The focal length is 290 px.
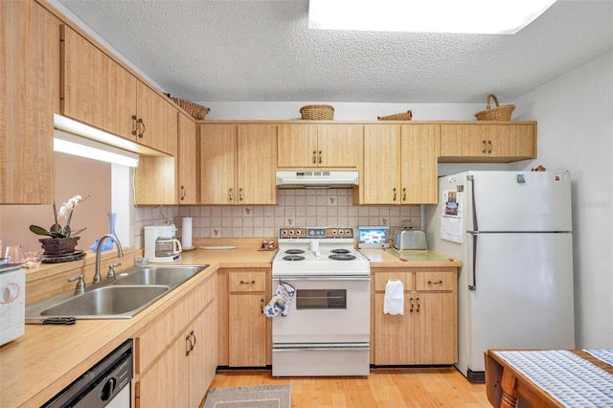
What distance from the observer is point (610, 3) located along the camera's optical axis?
1611 millimetres

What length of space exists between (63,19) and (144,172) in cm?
132

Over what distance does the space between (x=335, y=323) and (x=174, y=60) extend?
7.88ft

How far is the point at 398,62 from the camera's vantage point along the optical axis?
2232 millimetres

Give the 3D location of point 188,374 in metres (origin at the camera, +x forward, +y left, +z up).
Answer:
(1.75, 0.71, -1.03)

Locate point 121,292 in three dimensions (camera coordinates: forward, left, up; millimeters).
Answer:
(1717, 1093, -522)

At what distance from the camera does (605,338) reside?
215cm

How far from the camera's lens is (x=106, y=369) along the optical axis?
1029 millimetres

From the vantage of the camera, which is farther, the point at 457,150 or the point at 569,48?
the point at 457,150

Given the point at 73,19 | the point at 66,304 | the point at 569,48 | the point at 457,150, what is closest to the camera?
the point at 66,304

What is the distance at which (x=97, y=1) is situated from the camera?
1590 mm

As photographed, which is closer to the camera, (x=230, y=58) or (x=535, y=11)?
(x=535, y=11)

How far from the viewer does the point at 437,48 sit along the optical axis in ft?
6.67

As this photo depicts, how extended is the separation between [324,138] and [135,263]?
76.1 inches

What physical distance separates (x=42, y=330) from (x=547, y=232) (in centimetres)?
316

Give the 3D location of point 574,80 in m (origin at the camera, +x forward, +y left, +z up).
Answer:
(2.38, -2.19, 1.01)

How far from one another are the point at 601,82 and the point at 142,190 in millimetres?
3644

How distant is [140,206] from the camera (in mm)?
2430

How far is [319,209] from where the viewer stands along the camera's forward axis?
3115 millimetres

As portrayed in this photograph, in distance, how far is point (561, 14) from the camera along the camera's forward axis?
1.70 metres

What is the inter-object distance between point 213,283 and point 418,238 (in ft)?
6.47

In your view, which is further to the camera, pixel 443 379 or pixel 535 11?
pixel 443 379

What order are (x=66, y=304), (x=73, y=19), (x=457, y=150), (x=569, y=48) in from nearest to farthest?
(x=66, y=304) → (x=73, y=19) → (x=569, y=48) → (x=457, y=150)
